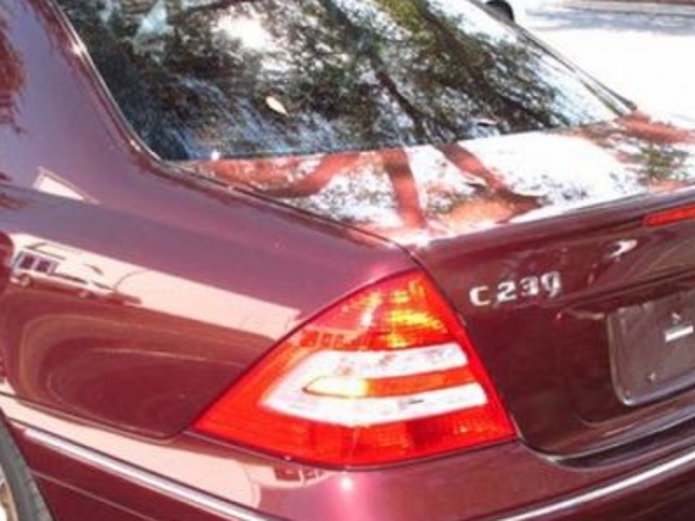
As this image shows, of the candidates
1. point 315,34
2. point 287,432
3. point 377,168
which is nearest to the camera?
point 287,432

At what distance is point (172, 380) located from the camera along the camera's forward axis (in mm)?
2245

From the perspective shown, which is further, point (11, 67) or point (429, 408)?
point (11, 67)

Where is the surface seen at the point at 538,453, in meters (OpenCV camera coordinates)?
(0.35, 0.36, 2.25)

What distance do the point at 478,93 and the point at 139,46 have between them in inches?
34.8

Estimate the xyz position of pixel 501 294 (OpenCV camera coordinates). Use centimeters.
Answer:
(27, 6, 218)

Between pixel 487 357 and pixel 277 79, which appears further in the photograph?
pixel 277 79

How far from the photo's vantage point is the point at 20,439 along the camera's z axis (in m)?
2.50

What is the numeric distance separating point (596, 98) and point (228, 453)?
5.51 ft

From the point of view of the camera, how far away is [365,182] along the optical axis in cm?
244

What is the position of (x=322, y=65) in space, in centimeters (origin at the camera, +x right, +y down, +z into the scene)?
(-6, -48, 299)

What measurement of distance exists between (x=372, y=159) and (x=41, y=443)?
0.92 m

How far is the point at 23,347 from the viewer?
249cm

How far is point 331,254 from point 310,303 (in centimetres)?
9

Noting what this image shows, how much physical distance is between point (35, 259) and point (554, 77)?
161 cm

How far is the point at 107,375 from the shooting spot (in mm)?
2345

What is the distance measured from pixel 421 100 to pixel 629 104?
28.6 inches

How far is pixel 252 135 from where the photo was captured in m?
2.65

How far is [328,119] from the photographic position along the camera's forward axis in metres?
2.79

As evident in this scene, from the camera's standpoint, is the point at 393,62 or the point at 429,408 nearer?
the point at 429,408

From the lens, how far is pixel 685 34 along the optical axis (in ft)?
69.6

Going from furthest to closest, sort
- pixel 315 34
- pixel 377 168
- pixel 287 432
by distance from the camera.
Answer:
pixel 315 34, pixel 377 168, pixel 287 432

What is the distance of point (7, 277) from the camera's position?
8.34 feet
